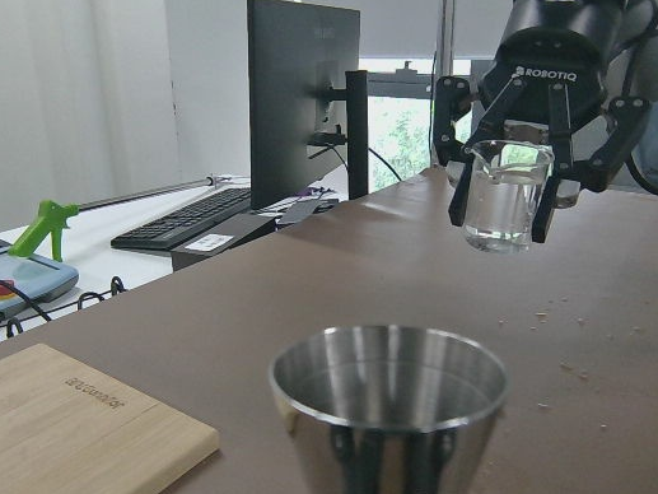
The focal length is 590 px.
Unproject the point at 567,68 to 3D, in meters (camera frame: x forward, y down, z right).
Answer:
(0.372, -0.112, 0.150)

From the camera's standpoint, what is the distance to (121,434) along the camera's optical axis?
433 millimetres

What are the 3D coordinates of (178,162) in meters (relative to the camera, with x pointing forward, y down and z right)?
(2.368, -0.336, -0.597)

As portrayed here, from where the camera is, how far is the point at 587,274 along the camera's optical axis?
0.76 m

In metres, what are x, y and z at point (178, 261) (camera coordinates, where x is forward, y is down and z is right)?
(0.963, 0.024, -0.244)

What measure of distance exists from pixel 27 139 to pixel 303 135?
6.451 feet

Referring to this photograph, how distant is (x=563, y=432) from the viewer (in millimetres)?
458

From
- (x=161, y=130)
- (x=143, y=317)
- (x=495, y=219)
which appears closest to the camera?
(x=495, y=219)

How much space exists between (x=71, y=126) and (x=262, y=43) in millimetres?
1931

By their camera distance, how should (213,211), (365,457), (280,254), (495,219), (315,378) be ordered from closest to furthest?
(365,457), (315,378), (495,219), (280,254), (213,211)

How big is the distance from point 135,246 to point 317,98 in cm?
44.9

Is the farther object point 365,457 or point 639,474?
point 639,474

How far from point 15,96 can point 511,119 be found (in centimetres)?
260.5

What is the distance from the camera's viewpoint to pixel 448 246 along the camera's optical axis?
87.7cm

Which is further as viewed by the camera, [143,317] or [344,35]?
[344,35]

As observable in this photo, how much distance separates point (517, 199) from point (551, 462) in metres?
0.21

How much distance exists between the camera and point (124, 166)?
2534 mm

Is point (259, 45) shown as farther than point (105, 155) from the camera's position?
No

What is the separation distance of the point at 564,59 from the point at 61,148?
2604 mm

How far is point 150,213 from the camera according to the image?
138.7 centimetres

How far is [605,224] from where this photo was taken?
3.168ft

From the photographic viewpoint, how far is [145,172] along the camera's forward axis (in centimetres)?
247.9

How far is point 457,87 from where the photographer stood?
1.263ft
